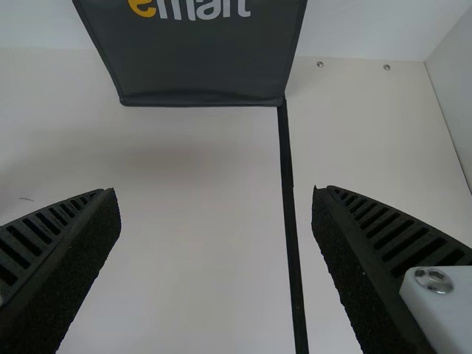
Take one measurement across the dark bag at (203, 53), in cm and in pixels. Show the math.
Actual size ~ 28.8 cm
Edge pixels: (99, 53), (293, 53)
Size in the image = 293 - 99 = 194 px
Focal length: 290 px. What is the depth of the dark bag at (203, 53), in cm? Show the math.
Distance from the camera = focal length * actual size / size in the image = 290 * 28.8 / 194 = 43.1 cm
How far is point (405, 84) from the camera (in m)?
0.58
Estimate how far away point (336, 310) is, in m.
0.40
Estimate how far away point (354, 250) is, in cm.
7.9
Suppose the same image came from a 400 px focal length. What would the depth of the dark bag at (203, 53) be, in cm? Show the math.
Distance from the camera = focal length * actual size / size in the image = 400 * 28.8 / 194 = 59.4 cm
